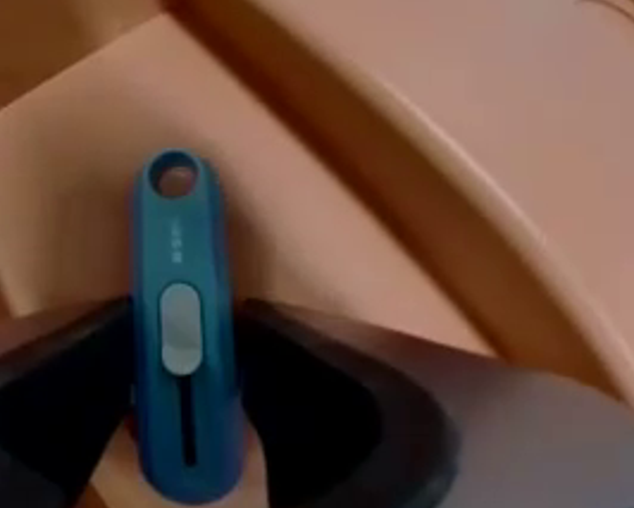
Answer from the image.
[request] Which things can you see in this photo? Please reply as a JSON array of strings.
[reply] ["blue utility knife", "two dark gripper fingers", "peach-coloured surface", "peach-coloured curved raised edge"]
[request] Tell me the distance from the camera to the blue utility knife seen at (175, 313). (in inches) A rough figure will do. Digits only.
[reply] 4
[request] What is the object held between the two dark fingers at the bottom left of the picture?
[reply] It looks like a blue utility knife with a grey slider.
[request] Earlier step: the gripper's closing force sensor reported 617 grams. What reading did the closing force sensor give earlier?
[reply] 617 grams
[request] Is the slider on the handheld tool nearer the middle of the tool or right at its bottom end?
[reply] Nearer the middle
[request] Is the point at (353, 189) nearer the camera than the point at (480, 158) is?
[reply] No.
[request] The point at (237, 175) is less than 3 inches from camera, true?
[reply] No.
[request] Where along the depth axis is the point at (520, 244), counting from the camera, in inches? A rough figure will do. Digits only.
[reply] 3
